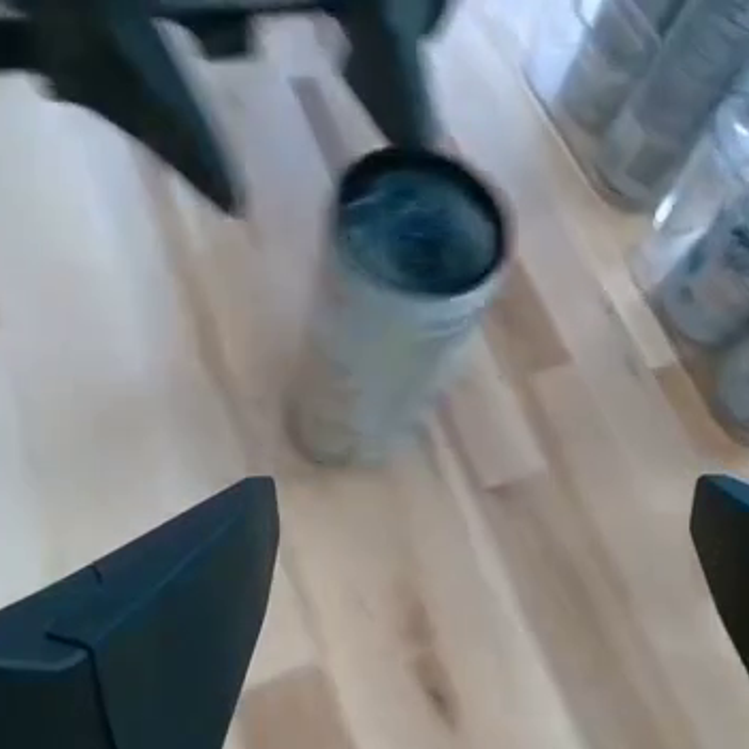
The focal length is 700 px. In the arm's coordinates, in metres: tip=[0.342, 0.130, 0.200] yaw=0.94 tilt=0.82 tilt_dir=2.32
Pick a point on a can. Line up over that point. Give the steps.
Can: at (383, 299)
Going straight down, the gripper lands at: (359, 636)
Offset right in the image ≈ -0.011 m, ignoring height (the point only appears right of the landing spot because of the viewpoint)
Offset up in the image ≈ 0.083 m
Image right, in the arm's axes = (cos(yaw), sin(yaw)) = (cos(0.94), sin(0.94)) = (0.590, 0.808)
Image up, in the arm's axes = (-sin(yaw), cos(yaw)) = (-0.808, 0.590)
Move = offset right × image right + offset up × image up = -0.011 × (0.590, 0.808) + 0.083 × (-0.808, 0.590) = (-0.074, 0.040) m
Goal = tip + move = (0.342, 0.130) + (-0.074, 0.040) = (0.268, 0.170) m
Distance to move = √((-0.074)² + 0.040²) = 0.084 m
Lined up before moving (within 0.02 m)? 0.084 ≥ 0.02, so no
